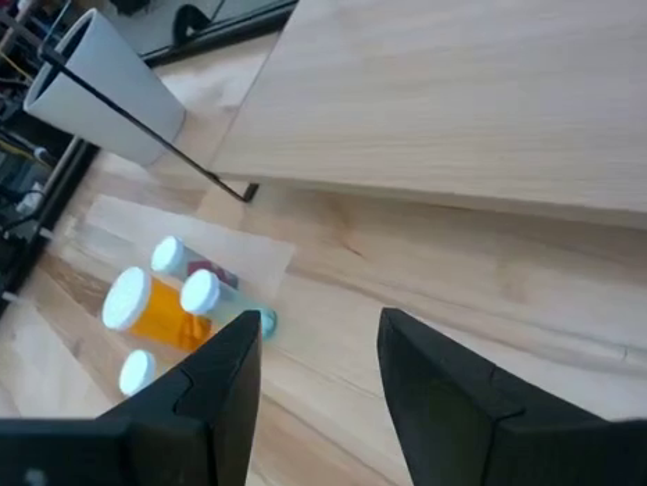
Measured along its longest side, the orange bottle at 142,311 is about 0.075m.
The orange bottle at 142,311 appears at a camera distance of 0.290m.
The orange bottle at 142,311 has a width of 0.037m.
